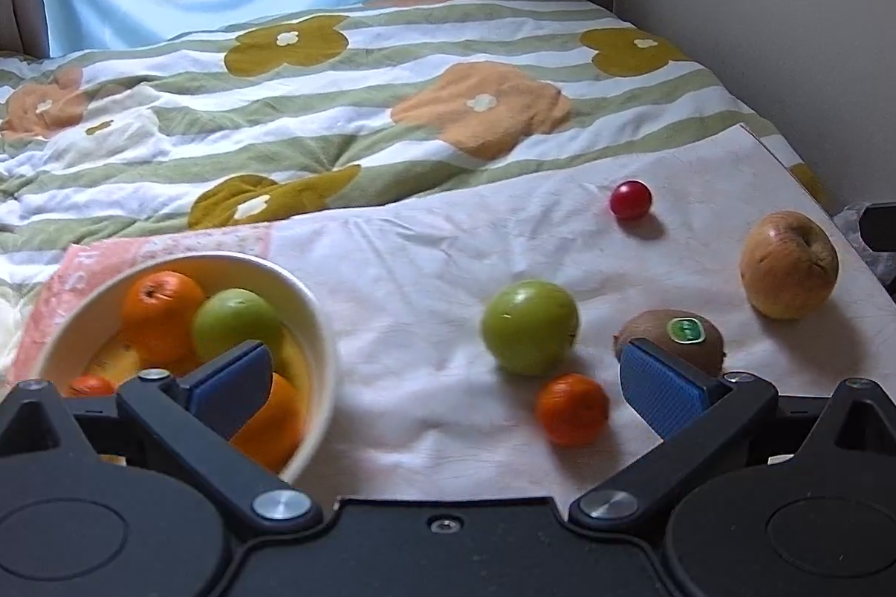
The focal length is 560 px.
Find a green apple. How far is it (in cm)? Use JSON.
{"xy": [529, 321], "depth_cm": 28.6}
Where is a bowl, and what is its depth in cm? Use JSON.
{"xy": [91, 328], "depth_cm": 30.5}
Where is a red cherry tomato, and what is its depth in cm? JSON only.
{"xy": [632, 197], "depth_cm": 39.6}
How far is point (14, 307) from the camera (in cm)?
59.5
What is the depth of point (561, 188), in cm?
44.2
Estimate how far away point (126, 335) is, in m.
0.290
